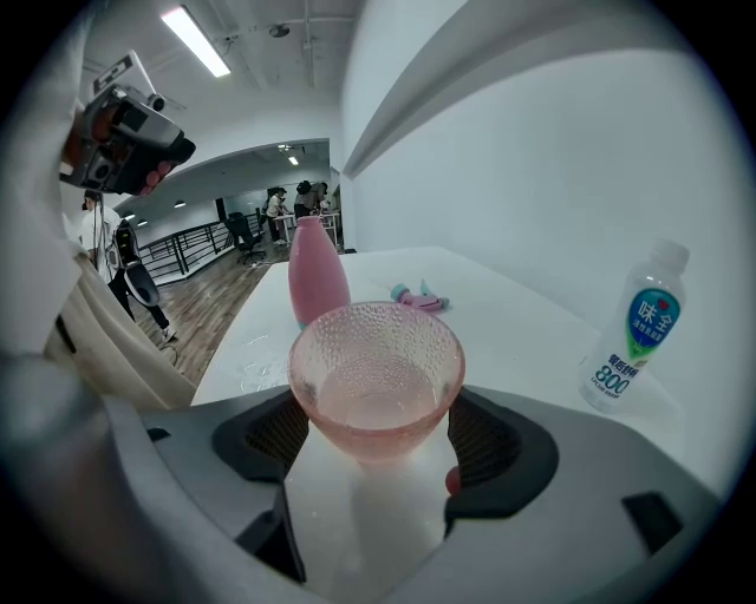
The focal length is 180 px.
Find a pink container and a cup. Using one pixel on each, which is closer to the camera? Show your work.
Pink container: at (317, 277), depth ≈ 20.8 cm
Cup: at (376, 376), depth ≈ 10.3 cm
Comparison: 10.3 < 20.8
Closer: cup
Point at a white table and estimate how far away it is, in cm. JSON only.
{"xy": [496, 320], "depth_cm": 25.4}
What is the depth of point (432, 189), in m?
0.71
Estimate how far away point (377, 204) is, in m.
1.57
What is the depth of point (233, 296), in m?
2.02
